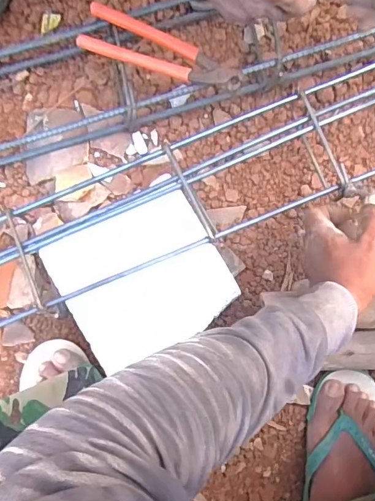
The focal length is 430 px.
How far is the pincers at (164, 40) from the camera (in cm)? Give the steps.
Opposite edges: (91, 13), (243, 74)
Actual size ≈ 21.8 cm
Size in the image = √((243 - 91)² + (74 - 13)²) = 164 px
Distance = focal length × actual size / size in the image = 430 × 21.8 / 164 = 57.2 cm
